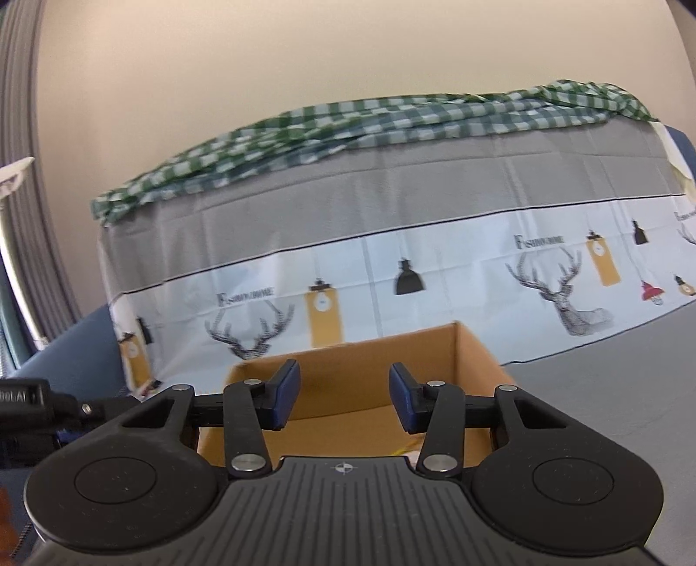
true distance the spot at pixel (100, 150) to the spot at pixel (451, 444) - 1105 millimeters.
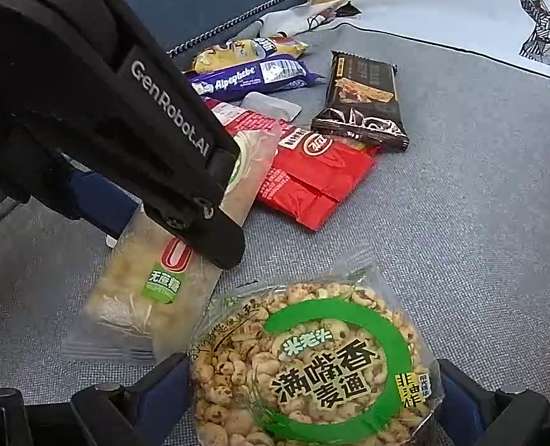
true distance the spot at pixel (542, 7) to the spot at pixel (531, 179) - 299 millimeters.
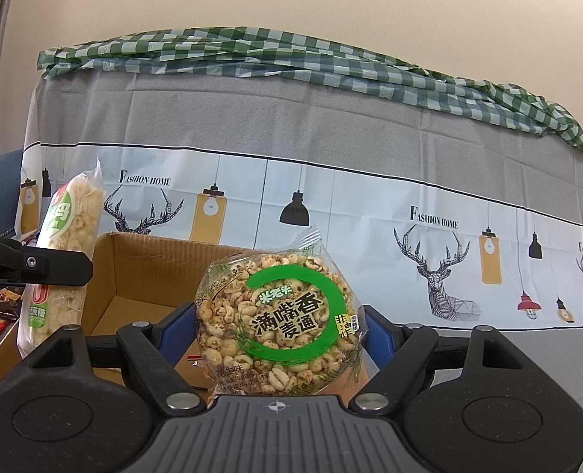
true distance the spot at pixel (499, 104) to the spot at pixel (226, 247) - 781 millimeters.
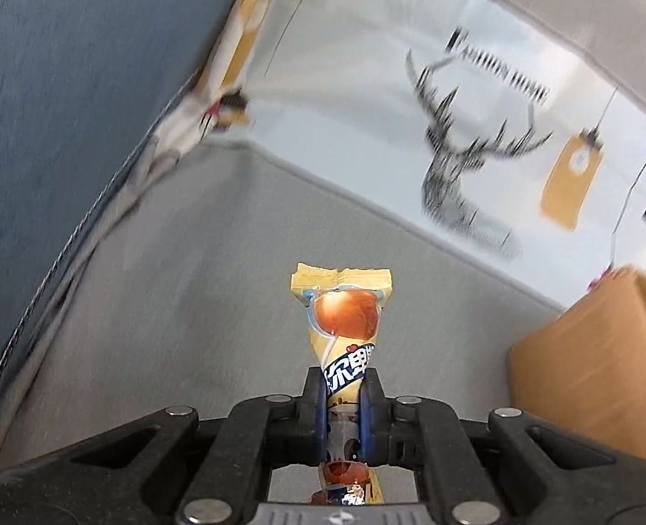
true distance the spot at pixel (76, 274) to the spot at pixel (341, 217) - 208 millimeters.
